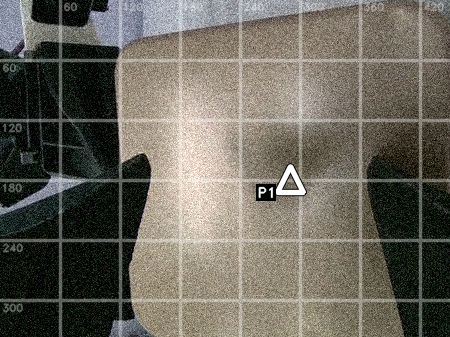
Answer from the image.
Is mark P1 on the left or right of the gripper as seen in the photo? right
